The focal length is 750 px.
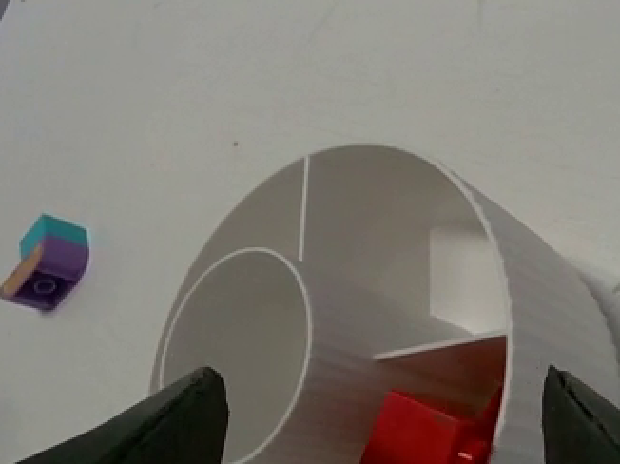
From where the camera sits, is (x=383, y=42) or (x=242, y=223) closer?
(x=242, y=223)

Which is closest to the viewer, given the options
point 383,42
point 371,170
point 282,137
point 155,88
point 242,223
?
point 371,170

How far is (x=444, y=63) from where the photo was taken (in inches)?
14.09

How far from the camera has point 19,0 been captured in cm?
83.7

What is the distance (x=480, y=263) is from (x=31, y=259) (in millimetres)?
357

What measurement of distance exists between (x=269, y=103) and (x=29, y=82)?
1.230ft

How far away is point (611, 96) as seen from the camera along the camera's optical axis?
0.935ft

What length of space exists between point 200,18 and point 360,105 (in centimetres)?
20.3

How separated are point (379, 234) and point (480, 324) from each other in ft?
0.17

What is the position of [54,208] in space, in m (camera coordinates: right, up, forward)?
(-0.195, 0.017, 0.612)

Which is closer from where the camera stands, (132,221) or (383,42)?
(383,42)

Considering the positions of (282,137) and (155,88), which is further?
(155,88)

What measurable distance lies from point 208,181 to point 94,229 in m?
0.13

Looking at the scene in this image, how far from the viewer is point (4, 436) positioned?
54.6 cm

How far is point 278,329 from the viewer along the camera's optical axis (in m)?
0.23

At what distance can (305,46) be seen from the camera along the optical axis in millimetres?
445

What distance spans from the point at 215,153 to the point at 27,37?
40.2cm

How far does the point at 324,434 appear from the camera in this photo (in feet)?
0.62

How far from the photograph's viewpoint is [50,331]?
548mm

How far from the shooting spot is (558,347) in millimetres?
186

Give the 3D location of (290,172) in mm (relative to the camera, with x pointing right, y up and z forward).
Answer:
(-6, 20, 255)

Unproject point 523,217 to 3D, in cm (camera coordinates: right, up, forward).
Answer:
(8.6, 0.6, 29.5)

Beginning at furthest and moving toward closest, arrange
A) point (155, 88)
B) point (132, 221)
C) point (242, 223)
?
point (155, 88) → point (132, 221) → point (242, 223)
